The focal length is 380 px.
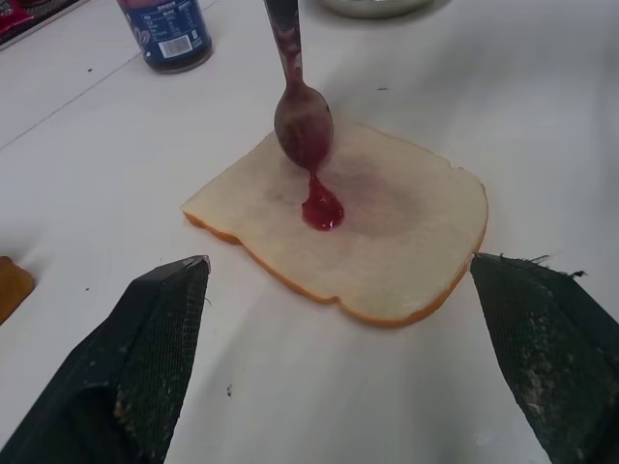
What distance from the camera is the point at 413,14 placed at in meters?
0.31

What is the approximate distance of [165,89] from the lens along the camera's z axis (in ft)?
0.97

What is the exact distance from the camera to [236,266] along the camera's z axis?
0.18 meters

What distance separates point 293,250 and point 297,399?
0.06 meters

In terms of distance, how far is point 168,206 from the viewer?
218 millimetres

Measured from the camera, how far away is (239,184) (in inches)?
8.04

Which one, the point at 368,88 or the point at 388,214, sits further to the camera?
the point at 368,88

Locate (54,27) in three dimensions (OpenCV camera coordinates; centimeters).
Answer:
(-27.0, -22.0, 39.9)

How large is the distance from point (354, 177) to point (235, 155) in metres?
0.08

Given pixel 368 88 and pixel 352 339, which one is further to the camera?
pixel 368 88

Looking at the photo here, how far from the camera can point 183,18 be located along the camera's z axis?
0.28m

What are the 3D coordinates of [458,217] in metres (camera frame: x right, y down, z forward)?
(0.068, -0.008, 0.174)

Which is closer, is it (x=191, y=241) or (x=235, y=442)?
(x=235, y=442)

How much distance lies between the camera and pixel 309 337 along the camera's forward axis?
15.7 cm

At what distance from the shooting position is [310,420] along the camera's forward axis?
0.452ft

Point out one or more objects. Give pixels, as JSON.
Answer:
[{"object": "bowl", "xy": [372, 8]}]

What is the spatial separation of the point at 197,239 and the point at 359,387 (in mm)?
110

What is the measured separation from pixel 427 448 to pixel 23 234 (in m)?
0.24
